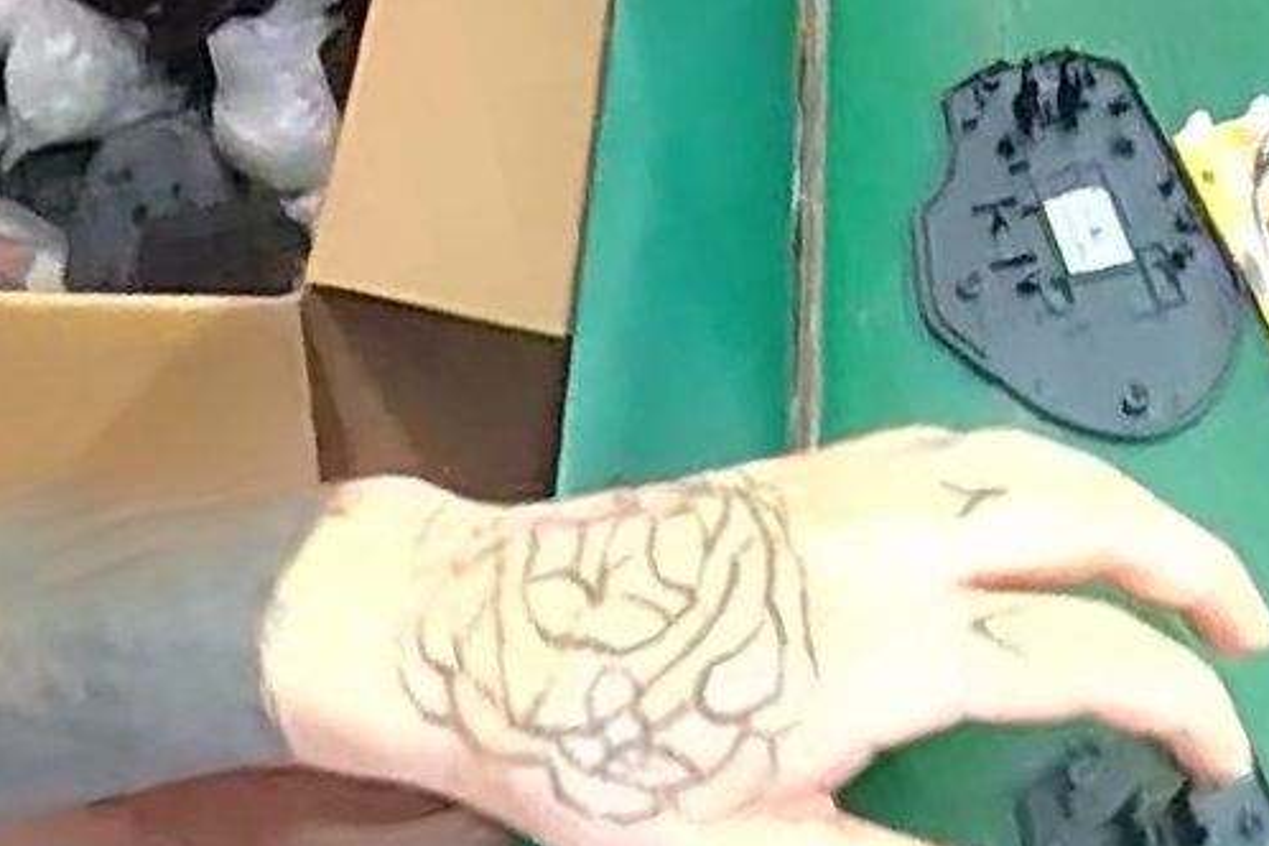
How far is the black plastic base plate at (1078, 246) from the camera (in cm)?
39.6
